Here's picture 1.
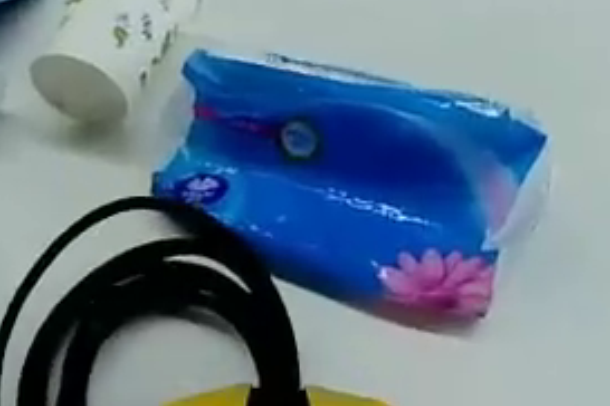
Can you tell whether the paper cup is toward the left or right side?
left
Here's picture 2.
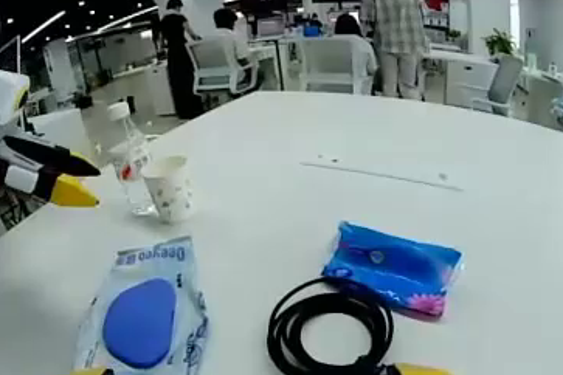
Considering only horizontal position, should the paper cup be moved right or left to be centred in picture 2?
right
